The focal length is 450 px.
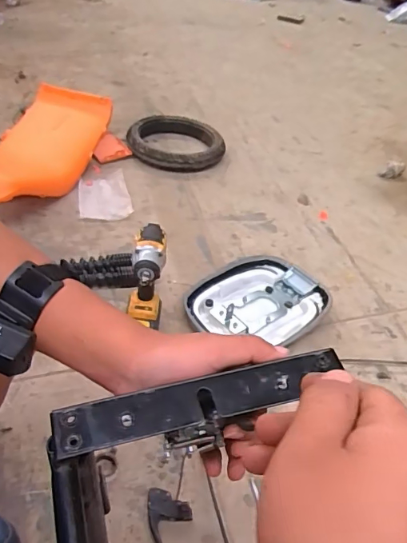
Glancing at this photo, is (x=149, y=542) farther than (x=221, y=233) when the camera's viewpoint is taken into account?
No

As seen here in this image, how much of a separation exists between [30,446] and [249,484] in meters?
0.401

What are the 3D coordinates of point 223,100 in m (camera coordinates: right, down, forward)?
(0.086, -0.780, 2.149)

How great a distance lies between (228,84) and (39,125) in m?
1.106

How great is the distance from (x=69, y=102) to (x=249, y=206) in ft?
2.286

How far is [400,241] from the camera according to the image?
149.6 centimetres

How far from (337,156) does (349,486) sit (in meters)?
1.899

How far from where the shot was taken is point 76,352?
0.348 m

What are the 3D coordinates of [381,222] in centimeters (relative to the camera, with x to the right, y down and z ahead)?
(59.3, -15.9, 157.0)

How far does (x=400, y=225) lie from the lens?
1589 millimetres

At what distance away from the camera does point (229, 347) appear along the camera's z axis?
328 mm

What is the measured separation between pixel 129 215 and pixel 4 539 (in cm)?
93.2

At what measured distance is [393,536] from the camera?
0.493 ft

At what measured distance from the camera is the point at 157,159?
5.218ft

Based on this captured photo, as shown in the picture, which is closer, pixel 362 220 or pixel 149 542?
pixel 149 542

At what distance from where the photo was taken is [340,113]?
229.4 cm

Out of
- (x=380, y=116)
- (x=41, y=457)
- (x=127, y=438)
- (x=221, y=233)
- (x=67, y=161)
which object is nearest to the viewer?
(x=127, y=438)

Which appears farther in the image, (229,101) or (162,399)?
(229,101)

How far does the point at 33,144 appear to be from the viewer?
5.066 feet

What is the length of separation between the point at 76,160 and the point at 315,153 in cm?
95.9

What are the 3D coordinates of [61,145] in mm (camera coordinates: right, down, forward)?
(-488, -428, 1546)

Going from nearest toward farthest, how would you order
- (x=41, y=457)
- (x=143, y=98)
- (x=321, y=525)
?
(x=321, y=525), (x=41, y=457), (x=143, y=98)

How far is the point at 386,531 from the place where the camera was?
0.151 meters
